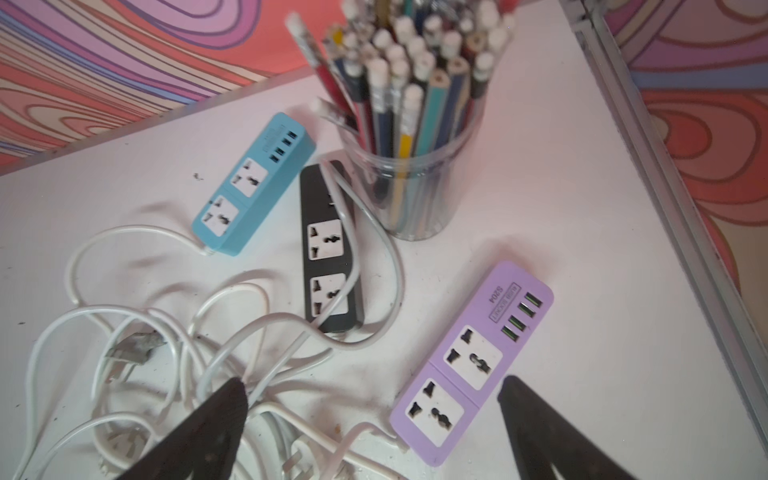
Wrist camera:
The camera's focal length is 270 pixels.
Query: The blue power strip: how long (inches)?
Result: 6.3 inches
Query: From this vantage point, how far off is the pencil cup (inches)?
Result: 7.2 inches
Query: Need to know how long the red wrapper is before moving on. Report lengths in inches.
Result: This image doesn't seem to have a red wrapper in it.
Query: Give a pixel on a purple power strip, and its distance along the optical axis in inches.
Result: <474, 362>, 8.4 inches
